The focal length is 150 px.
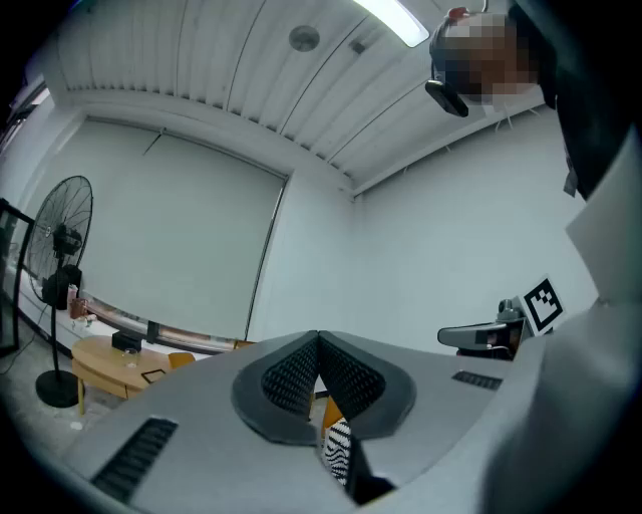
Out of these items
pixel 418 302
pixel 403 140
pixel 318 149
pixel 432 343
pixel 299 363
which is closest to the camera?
pixel 299 363

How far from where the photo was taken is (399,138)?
135.2 centimetres

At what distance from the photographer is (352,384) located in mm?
68

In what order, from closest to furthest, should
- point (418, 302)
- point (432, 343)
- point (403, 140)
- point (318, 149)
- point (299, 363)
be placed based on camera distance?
point (299, 363) → point (432, 343) → point (418, 302) → point (403, 140) → point (318, 149)

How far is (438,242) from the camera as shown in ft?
3.873

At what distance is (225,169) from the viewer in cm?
138.5

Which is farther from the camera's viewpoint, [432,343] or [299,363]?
[432,343]

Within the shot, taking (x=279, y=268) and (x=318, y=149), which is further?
(x=318, y=149)

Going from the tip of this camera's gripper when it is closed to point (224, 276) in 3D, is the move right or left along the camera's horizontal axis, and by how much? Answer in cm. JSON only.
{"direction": "left", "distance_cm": 88.0}

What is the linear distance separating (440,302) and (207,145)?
2.863 m

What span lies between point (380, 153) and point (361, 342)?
7.173 ft

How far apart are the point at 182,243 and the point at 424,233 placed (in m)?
2.282

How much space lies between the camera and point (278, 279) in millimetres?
1415

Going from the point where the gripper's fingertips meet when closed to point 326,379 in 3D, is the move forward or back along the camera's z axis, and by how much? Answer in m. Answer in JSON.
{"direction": "back", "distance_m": 0.019}

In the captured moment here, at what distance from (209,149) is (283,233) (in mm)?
1365

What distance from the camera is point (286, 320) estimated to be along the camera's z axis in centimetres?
138.7

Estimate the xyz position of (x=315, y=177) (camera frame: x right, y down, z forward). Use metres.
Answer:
(-0.050, -1.084, 1.897)

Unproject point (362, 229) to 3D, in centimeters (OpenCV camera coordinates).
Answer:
(59.5, -38.7, 201.0)

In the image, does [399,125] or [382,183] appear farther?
[382,183]

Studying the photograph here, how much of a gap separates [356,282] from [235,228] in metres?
1.503

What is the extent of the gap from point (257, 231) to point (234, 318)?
894 mm

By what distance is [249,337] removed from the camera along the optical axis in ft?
3.984

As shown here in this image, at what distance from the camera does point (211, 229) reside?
1.246 metres

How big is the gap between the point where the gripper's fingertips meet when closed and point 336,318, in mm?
1727

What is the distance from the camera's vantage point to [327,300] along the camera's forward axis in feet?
5.489

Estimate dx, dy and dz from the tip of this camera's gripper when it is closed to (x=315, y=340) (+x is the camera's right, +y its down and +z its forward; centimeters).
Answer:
(-1.1, 0.4, -1.4)

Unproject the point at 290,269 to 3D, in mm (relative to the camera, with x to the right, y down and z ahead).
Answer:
(-289, 121, 1500)
